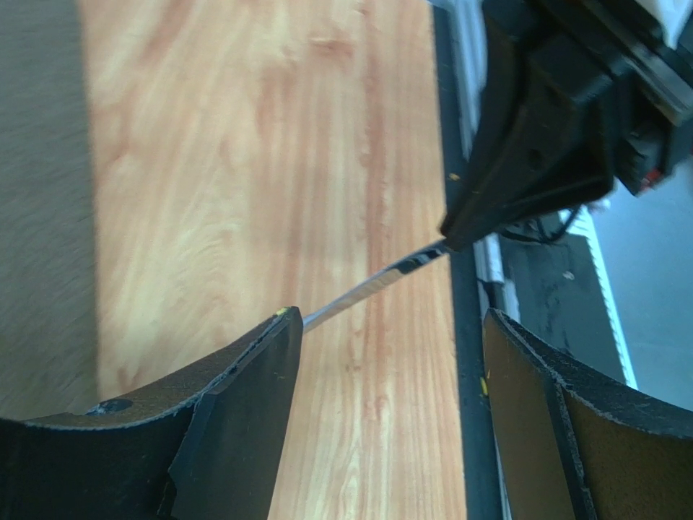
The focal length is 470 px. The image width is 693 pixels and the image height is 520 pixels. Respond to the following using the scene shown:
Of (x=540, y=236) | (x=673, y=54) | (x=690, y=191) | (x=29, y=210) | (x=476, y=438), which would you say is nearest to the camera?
(x=673, y=54)

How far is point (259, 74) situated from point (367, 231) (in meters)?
0.173

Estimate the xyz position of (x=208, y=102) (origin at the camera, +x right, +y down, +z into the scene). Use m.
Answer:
(-0.107, -0.123, 0.380)

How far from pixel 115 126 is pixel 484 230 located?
0.880ft

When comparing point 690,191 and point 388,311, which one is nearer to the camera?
point 388,311

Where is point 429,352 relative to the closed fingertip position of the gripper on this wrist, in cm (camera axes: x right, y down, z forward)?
(4.5, 4.5, 17.9)

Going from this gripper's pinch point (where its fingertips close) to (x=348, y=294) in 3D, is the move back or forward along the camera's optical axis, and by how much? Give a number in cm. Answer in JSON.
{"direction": "forward", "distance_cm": 15.6}

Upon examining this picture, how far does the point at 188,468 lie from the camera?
7.1 cm

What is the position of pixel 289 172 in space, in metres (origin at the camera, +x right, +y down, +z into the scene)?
(-0.043, -0.067, 0.370)

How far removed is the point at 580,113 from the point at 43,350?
0.887 feet

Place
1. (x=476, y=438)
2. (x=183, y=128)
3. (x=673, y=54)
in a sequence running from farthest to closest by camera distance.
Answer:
(x=183, y=128) → (x=476, y=438) → (x=673, y=54)

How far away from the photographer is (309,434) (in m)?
0.276

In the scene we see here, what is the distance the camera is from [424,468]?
0.934ft

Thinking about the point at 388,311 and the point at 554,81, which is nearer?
the point at 554,81

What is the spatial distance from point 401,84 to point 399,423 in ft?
1.091

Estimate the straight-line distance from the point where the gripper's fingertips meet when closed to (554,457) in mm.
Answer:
74

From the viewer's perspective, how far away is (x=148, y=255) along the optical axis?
30.2cm

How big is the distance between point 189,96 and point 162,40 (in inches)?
2.43

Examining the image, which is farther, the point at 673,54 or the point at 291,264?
the point at 291,264

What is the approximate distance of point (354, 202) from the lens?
37.5cm

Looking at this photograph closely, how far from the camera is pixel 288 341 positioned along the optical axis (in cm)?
13.3

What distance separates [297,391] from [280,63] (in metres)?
0.294

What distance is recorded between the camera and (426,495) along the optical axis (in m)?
0.277

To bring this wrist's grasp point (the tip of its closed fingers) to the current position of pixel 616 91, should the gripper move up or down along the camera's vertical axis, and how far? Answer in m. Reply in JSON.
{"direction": "up", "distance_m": 0.069}

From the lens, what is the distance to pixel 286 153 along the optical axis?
378mm

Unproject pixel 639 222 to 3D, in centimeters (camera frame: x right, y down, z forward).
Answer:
(31.9, -4.1, 47.9)

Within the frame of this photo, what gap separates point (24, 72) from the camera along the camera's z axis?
337 millimetres
